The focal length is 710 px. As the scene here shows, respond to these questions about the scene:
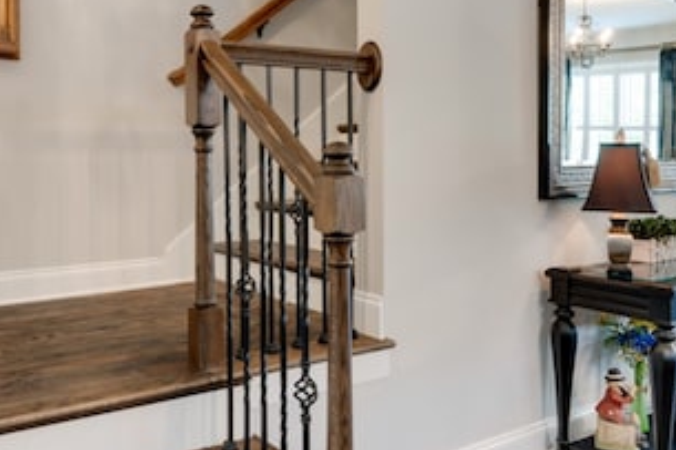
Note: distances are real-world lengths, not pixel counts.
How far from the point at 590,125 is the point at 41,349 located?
2269mm

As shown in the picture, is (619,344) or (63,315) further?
(619,344)

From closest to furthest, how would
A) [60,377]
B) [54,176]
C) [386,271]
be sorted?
[60,377]
[386,271]
[54,176]

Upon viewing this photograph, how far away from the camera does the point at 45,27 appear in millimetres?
2763

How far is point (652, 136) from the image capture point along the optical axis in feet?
11.0

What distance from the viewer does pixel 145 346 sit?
7.35ft

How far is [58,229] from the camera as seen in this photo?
288cm

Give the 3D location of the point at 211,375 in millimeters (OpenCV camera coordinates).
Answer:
(-358, 416, 1996)

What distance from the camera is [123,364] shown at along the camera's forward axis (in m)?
2.06

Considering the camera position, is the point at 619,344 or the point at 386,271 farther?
the point at 619,344

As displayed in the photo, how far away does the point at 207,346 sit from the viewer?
2.02m

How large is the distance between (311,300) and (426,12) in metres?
1.15

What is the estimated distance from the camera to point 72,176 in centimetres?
290

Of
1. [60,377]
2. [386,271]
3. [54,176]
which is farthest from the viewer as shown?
[54,176]

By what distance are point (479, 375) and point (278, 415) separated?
2.86 ft

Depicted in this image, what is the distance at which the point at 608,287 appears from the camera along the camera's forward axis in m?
2.77

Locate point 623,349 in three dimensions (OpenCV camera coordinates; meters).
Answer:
(1.11, 0.48, 3.05)

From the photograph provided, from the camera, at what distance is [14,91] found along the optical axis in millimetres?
2716

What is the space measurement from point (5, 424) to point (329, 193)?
95cm

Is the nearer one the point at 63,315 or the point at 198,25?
the point at 198,25

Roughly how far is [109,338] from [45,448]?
636 mm

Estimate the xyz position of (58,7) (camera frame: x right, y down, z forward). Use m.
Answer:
(-1.17, -0.91, 2.79)

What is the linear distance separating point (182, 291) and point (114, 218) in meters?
0.44
